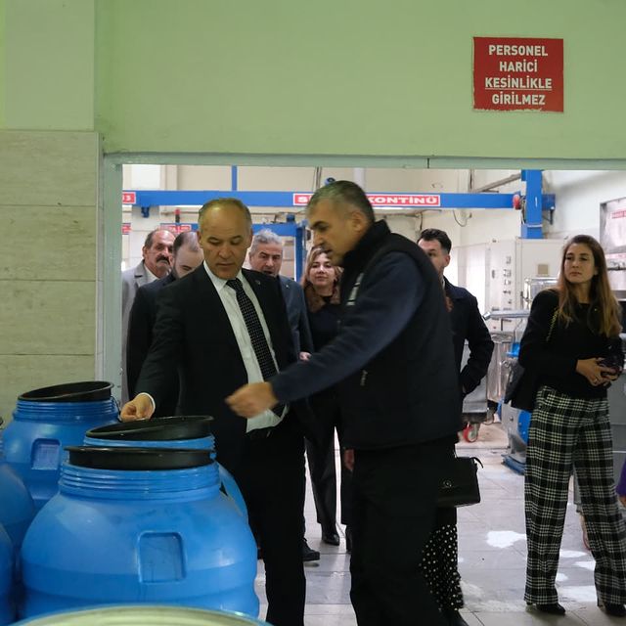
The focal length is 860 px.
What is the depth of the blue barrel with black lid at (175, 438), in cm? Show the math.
Opposite edges: (83, 439), (247, 514)
True span ≈ 37.9 cm
Span in the image = √((247 − 83)² + (514 − 439)²) = 180 px
Distance from the camera = focal length × true span ÷ span in the image = 860 × 37.9 ÷ 180 = 181.1 cm
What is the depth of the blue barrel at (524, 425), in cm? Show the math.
Opposite edges: (528, 411), (524, 443)
True span ≈ 23.7 cm
Span in the image = √((528 − 524)² + (443 − 411)²) = 32 px
Distance from the camera = focal length × true span ÷ span in the image = 860 × 23.7 ÷ 32 = 636.9 cm
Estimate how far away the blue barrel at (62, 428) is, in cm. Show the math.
Opposite edges: (108, 382), (23, 481)
True span ≈ 33.3 cm
Span in the image = √((108 − 23)² + (481 − 382)²) = 130 px
Distance from the camera = focal length × true span ÷ span in the image = 860 × 33.3 ÷ 130 = 220.3 cm
